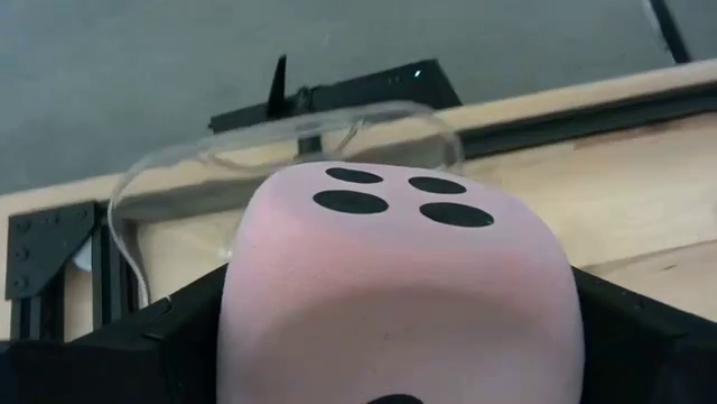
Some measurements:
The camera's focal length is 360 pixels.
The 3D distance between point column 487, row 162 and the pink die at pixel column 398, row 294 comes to 24.4 cm.
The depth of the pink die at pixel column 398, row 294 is 6.0 cm.
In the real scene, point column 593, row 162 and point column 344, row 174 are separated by 25.9 cm, point to point.
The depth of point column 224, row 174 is 26.5 cm.
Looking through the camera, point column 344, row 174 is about 9.9 cm away.
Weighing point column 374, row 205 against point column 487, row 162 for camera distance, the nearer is point column 374, row 205.
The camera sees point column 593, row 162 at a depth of 27.9 cm.
